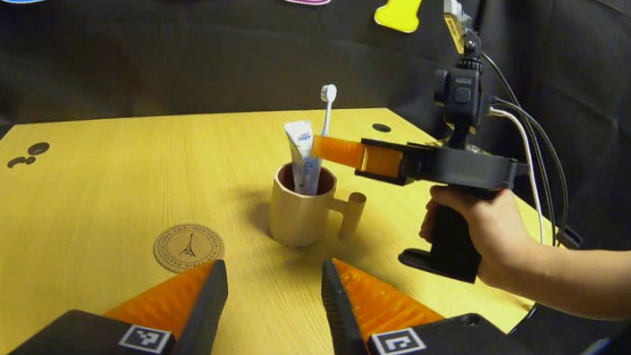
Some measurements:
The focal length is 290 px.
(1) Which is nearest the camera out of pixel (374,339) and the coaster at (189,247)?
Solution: Pixel (374,339).
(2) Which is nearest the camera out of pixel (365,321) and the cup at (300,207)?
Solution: Pixel (365,321).
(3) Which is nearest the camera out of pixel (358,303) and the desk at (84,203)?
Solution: Pixel (358,303).
